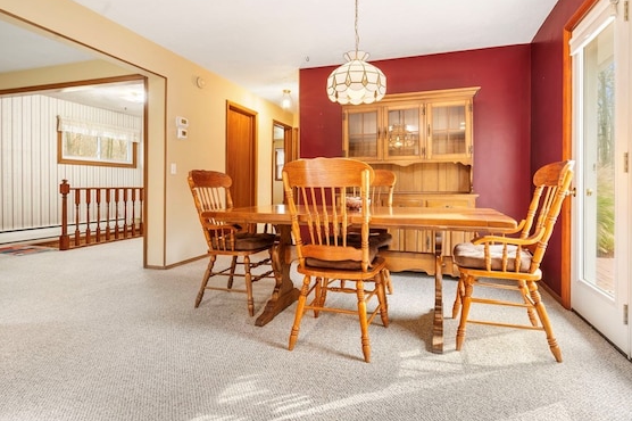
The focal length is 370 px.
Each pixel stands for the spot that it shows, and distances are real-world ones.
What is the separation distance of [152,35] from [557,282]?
4.21m

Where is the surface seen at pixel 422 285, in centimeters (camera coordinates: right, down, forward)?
(95, 67, 326)

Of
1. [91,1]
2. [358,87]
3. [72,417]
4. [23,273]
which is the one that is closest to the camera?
[72,417]

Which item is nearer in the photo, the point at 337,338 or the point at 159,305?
the point at 337,338

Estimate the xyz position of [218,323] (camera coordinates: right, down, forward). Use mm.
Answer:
(-604, 705, 2279)

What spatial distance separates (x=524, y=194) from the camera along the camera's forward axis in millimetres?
3789

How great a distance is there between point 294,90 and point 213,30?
81.2 inches

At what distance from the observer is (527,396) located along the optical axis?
144 cm

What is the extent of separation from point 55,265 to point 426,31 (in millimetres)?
4564

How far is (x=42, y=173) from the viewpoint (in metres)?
6.28

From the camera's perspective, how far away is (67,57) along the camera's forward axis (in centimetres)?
424

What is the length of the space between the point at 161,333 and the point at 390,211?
155 cm

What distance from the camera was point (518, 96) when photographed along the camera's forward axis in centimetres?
377

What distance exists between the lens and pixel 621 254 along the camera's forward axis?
188 cm

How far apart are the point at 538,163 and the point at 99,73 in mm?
4743

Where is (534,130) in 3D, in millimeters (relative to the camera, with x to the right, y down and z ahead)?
(2136, -781, 3552)

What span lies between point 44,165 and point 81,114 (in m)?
1.17

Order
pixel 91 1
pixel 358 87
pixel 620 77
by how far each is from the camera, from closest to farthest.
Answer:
pixel 620 77
pixel 358 87
pixel 91 1

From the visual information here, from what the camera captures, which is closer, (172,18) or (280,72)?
(172,18)

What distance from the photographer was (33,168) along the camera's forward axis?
20.1 feet

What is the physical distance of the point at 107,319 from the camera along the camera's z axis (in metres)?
2.36

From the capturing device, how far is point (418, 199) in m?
3.66

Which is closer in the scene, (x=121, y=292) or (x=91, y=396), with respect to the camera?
(x=91, y=396)
